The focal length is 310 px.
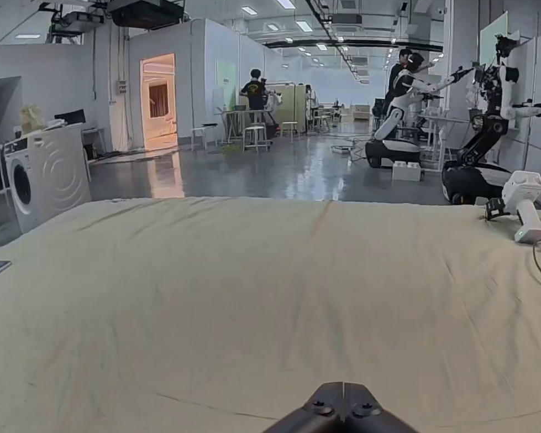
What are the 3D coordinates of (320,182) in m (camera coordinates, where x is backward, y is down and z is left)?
(-3.368, -0.369, -0.529)

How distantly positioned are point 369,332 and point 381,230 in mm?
380

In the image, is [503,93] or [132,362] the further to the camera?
[503,93]

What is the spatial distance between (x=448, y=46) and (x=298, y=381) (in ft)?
19.842

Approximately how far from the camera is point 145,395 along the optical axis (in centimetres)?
32.1

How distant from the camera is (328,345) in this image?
1.241 feet

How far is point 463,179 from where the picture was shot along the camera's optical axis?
214.2 centimetres

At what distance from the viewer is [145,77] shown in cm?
689.4

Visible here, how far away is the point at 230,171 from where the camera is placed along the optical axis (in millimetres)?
4262

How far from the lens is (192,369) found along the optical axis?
360 mm

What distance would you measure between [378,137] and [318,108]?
9.516 feet

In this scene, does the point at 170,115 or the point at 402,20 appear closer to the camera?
the point at 402,20

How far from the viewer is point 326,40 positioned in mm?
6184

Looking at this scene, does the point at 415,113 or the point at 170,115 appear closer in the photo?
the point at 415,113

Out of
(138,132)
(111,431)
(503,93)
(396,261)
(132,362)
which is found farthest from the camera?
(138,132)

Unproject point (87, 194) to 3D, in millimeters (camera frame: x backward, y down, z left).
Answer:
(-2577, -222, 1657)

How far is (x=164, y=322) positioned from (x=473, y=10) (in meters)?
6.289

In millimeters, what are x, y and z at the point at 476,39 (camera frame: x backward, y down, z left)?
(-4129, -3256, -3329)

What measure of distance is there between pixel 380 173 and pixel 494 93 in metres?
1.766

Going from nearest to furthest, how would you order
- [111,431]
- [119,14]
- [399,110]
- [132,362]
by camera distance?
[111,431], [132,362], [399,110], [119,14]

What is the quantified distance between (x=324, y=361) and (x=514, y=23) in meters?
7.314

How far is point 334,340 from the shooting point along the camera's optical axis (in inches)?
15.18

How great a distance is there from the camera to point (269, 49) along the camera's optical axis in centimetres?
658.1
